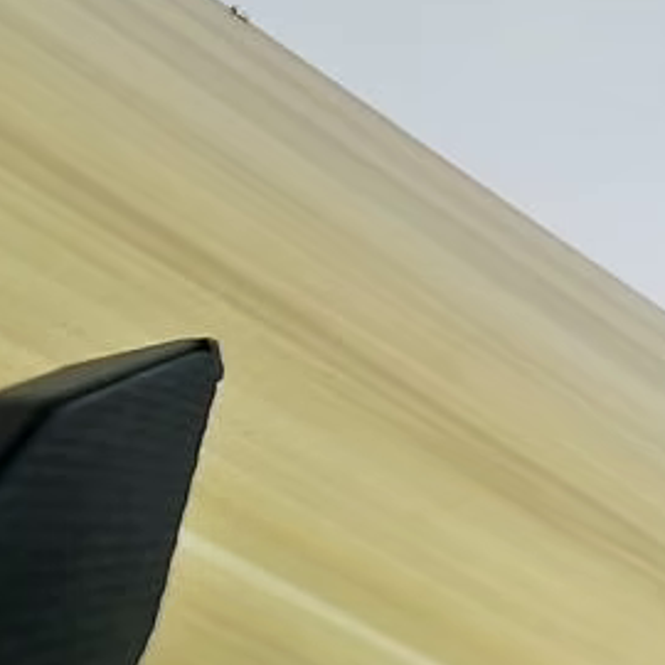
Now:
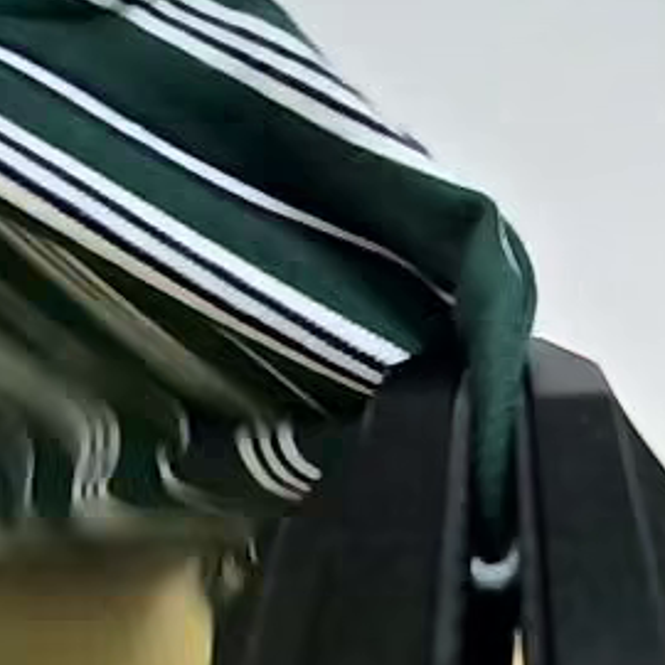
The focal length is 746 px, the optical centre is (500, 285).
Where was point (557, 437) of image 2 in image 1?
on the gripper
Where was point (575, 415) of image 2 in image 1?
on the gripper
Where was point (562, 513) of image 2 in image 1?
on the gripper
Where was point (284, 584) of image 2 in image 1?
on the gripper
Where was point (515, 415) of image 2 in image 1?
on the gripper
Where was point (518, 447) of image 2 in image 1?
on the gripper
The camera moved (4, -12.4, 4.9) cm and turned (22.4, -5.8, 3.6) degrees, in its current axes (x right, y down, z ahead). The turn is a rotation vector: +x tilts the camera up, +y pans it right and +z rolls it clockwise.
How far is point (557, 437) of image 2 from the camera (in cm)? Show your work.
In image 1: it moves with the camera, so can't triangulate
Depth by eye ≈ 7.0 cm
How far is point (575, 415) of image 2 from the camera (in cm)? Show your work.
In image 1: it moves with the camera, so can't triangulate
Depth by eye ≈ 7.3 cm
